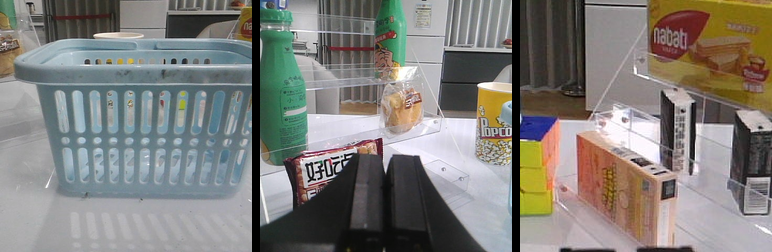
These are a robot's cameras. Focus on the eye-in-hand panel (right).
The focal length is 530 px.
As far as I can tell, the orange box at [625, 187] is 51.6 cm from the camera.
Measured from the camera, the farther of the nabati box at [732, 49] and the tissue at [754, 160] is the nabati box.
As far as I can tell, the puzzle cube at [524, 168] is 56.3 cm from the camera.
As far as I can tell, the similar dark packet at [675, 129] is 48.9 cm from the camera.
The physical length of the similar dark packet at [675, 129] comes to roughly 8.0 cm.
